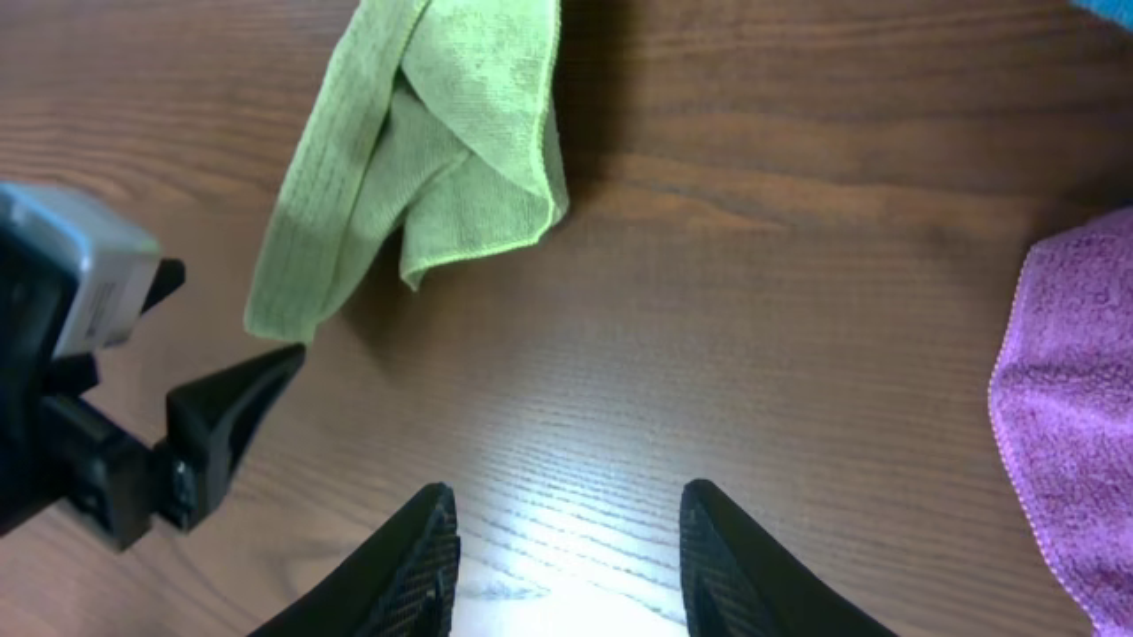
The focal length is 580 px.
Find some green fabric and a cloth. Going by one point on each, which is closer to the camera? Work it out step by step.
Green fabric: at (427, 156), depth ≈ 28.5 cm
Cloth: at (1059, 395), depth ≈ 18.9 cm
Depths: 18.9 < 28.5
Closer: cloth
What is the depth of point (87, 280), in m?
0.169
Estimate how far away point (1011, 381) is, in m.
0.197
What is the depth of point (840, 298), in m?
0.229
